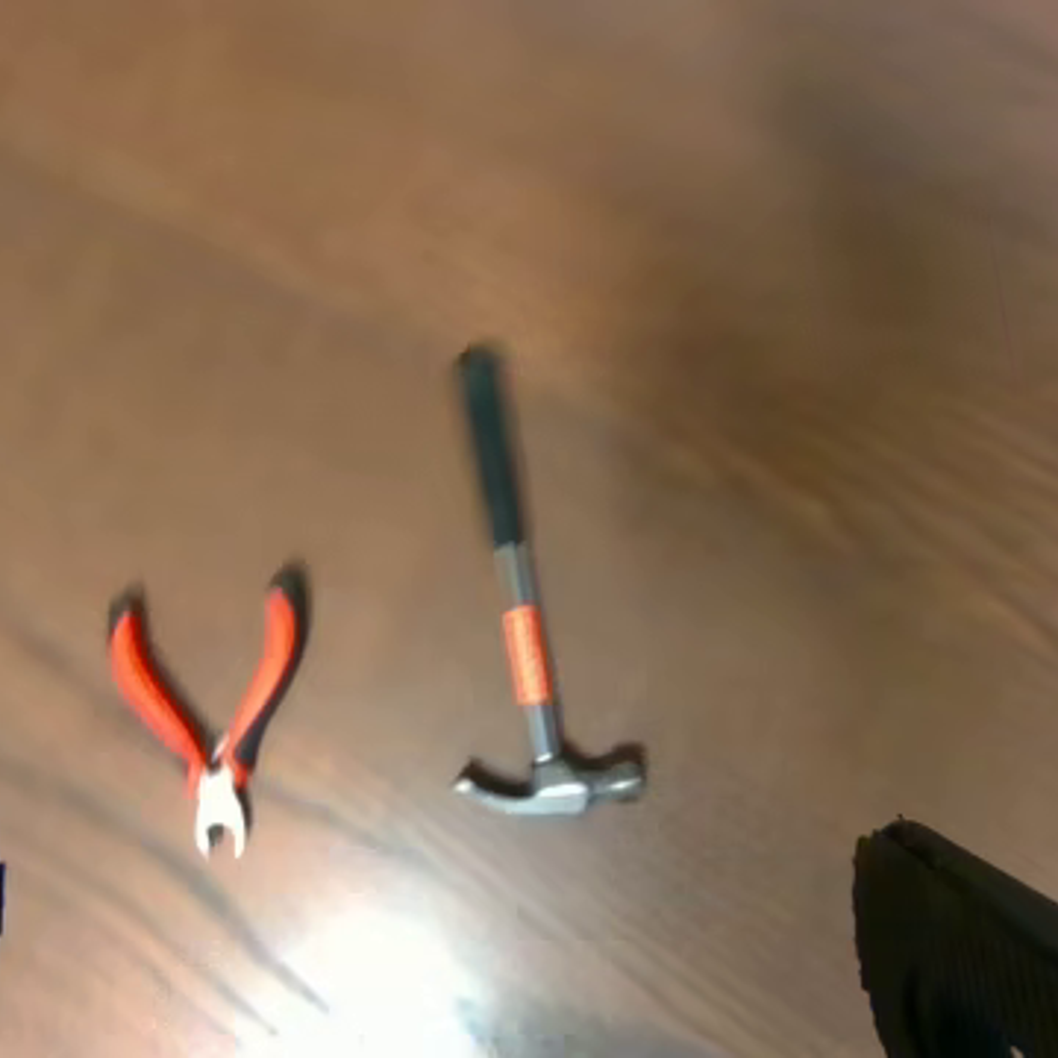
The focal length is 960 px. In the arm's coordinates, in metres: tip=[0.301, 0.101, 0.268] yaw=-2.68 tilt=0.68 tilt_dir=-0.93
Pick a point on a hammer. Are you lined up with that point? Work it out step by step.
Hammer: at (577, 780)
Spot straight below the gripper: (524, 769)
Offset right in the picture ≈ 0.020 m
Offset up in the picture ≈ -0.003 m
Picture right, in the arm's axes = (cos(yaw), sin(yaw)) = (cos(-2.68), sin(-2.68)) = (-0.895, -0.445)
Picture up, in the arm's axes = (-sin(yaw), cos(yaw)) = (0.445, -0.895)
Move = offset right * picture right + offset up * picture up = 0.020 * (-0.895, -0.445) + (-0.003) * (0.445, -0.895) = (-0.019, -0.006) m
Target = tip + move = (0.301, 0.101) + (-0.019, -0.006) = (0.282, 0.095) m
Distance to move = sqrt((-0.019)^2 + (-0.006)^2) = 0.01992 m
Lined up (within 0.02 m)? 0.01992 < 0.02, so yes
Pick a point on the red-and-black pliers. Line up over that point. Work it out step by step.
Red-and-black pliers: at (218, 765)
Spot straight below the gripper: (524, 769)
Offset right in the picture ≈ -0.119 m
Offset up in the picture ≈ 0.000 m
Picture right, in the arm's axes = (cos(yaw), sin(yaw)) = (cos(-2.68), sin(-2.68)) = (-0.895, -0.445)
Picture up, in the arm's axes = (-sin(yaw), cos(yaw)) = (0.445, -0.895)
Move = offset right * picture right + offset up * picture up = -0.119 * (-0.895, -0.445) + 0.000 * (0.445, -0.895) = (0.107, 0.053) m
Target = tip + move = (0.301, 0.101) + (0.107, 0.053) = (0.408, 0.154) m
Distance to move = sqrt(0.107^2 + 0.053^2) = 0.119 m
Lined up already (within 0.02 m)? 0.119 >= 0.02, so no
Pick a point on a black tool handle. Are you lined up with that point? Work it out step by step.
Black tool handle: at (477, 365)
Spot straight below the gripper: (524, 769)
Offset right in the picture ≈ -0.017 m
Offset up in the picture ≈ 0.159 m
Picture right, in the arm's axes = (cos(yaw), sin(yaw)) = (cos(-2.68), sin(-2.68)) = (-0.895, -0.445)
Picture up, in the arm's axes = (-sin(yaw), cos(yaw)) = (0.445, -0.895)
Move = offset right * picture right + offset up * picture up = -0.017 * (-0.895, -0.445) + 0.159 * (0.445, -0.895) = (0.086, -0.135) m
Target = tip + move = (0.301, 0.101) + (0.086, -0.135) = (0.387, -0.034) m
Distance to move = sqrt(0.086^2 + (-0.135)^2) = 0.160 m
Lined up (within 0.02 m)? 0.160 >= 0.02, so no
